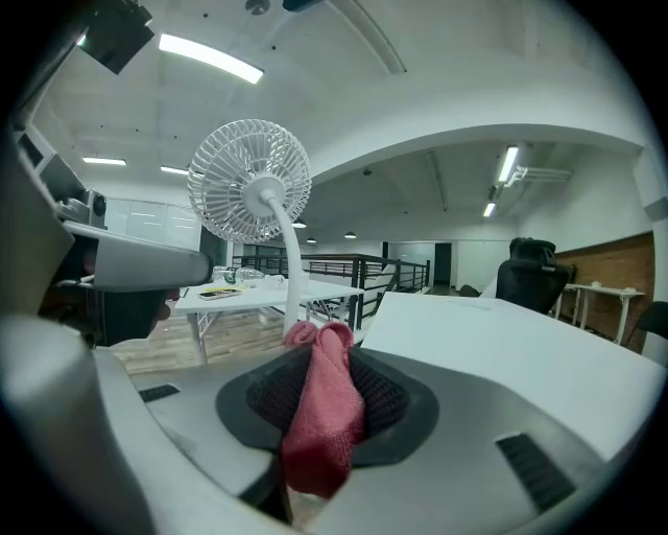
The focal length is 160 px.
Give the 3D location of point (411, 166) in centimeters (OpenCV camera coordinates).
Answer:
(184.8, -234.3, 311.7)

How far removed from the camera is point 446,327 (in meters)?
0.314

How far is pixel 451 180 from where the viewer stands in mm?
3263

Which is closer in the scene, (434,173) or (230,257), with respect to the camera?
(434,173)

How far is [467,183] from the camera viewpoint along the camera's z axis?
3.177 m

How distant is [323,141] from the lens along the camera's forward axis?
6.481 feet

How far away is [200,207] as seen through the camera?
12.3cm

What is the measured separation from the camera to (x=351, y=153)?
1.630m

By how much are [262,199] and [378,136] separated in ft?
6.305

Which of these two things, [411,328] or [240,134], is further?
[411,328]

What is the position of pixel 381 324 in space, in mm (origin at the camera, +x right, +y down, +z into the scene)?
(115, 140, 355)

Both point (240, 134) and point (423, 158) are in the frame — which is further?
point (423, 158)

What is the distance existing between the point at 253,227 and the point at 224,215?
4.0cm

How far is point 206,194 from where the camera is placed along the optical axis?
0.393 feet

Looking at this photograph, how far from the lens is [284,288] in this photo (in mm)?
696

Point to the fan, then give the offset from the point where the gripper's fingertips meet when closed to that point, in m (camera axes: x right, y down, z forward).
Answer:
(251, 180), offset (-0.074, -0.137, 0.026)

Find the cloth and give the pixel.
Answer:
[324, 408]

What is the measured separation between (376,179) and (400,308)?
4274mm

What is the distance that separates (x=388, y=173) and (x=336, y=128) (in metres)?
2.259
